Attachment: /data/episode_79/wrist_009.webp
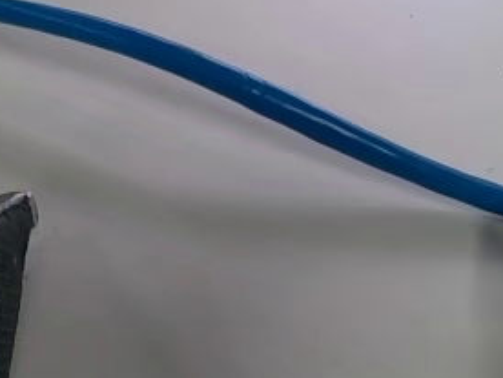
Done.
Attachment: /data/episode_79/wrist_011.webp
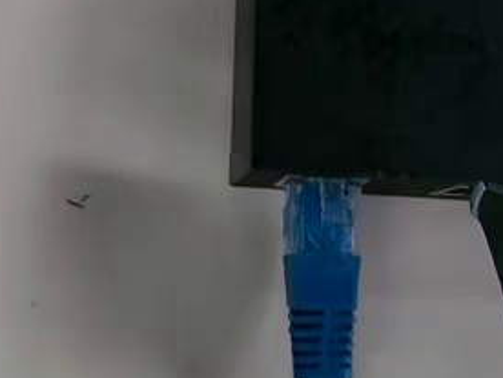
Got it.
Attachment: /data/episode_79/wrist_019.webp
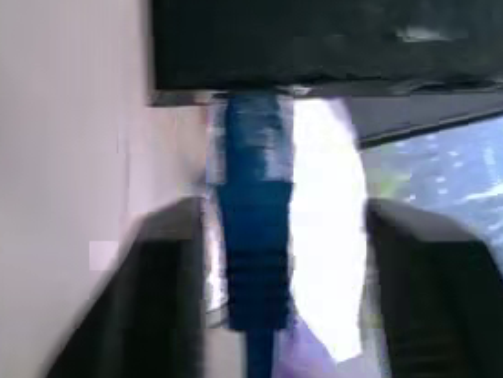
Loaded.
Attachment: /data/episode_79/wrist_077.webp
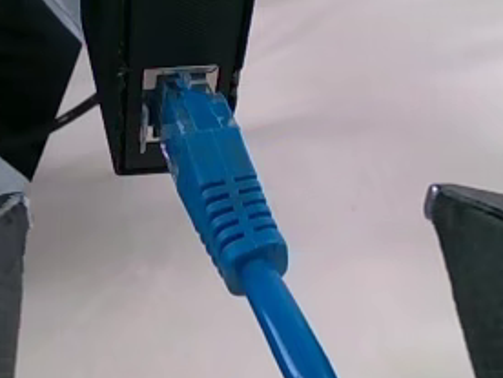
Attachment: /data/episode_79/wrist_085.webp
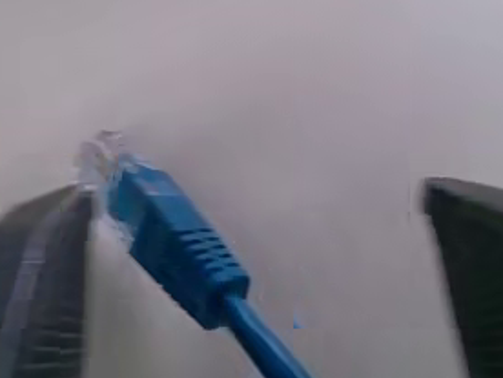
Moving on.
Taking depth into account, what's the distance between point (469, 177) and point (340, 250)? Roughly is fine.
32 millimetres
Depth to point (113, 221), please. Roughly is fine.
121 millimetres
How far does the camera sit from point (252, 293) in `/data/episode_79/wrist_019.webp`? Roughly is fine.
95 millimetres
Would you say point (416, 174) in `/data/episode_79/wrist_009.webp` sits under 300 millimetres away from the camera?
yes
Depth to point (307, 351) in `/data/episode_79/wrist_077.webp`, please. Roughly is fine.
94 millimetres
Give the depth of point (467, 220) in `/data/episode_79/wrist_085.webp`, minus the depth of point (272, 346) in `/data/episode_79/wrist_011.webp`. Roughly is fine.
-37 millimetres
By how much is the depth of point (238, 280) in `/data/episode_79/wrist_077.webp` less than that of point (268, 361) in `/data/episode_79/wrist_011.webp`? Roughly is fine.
21 millimetres
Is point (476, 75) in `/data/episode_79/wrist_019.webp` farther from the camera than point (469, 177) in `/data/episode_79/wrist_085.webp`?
no
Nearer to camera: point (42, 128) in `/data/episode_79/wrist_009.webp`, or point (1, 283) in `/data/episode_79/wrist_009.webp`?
point (1, 283) in `/data/episode_79/wrist_009.webp`
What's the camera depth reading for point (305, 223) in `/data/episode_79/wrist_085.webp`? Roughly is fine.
123 millimetres
